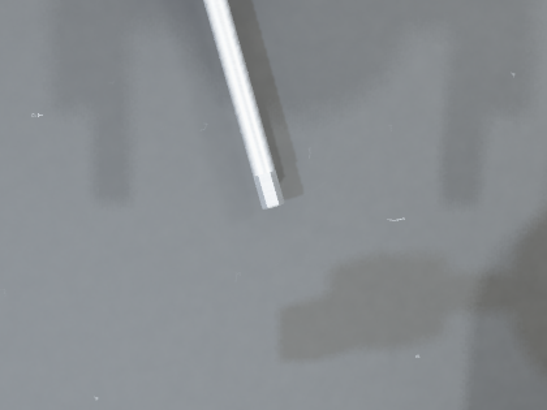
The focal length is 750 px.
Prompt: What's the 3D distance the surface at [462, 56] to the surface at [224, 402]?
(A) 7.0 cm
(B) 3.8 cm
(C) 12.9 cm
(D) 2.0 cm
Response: (C)

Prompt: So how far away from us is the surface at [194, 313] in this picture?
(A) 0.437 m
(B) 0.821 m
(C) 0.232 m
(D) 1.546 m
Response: (C)

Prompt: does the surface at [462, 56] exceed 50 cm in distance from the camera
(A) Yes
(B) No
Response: (B)

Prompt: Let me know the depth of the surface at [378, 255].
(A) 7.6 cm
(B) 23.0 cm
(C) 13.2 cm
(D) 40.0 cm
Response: (B)

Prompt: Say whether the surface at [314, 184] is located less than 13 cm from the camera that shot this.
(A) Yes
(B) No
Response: (B)

